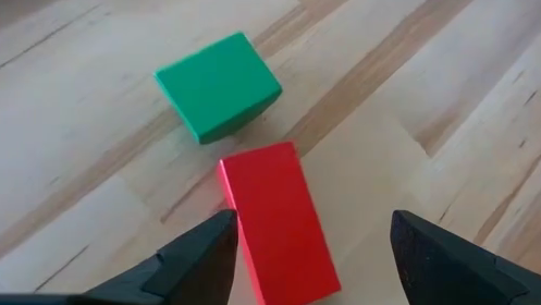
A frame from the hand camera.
The remaining forward travel before the fingers are even with the red block at pixel 260,173 is three centimetres.
In this camera frame, the fingers aim at the green block at pixel 219,85 once they move up.
The gripper is lined up with the red block at pixel 260,173 once it moves two centimetres to the left and one centimetre up.
The left/right displacement of the green block at pixel 219,85 relative to the tool tip is four centimetres to the left.
The approach depth from the fingertips to the green block at pixel 219,85 is about four centimetres.
